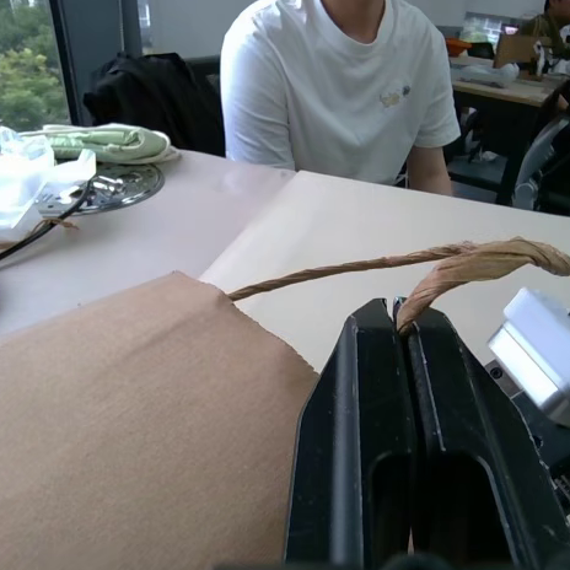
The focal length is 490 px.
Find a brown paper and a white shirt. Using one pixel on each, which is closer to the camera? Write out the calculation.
Brown paper: at (127, 426), depth ≈ 10.5 cm
White shirt: at (318, 101), depth ≈ 81.6 cm
Comparison: 10.5 < 81.6
Closer to the camera: brown paper
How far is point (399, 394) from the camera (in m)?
0.066
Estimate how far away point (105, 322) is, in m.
0.128
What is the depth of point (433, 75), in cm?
86.6
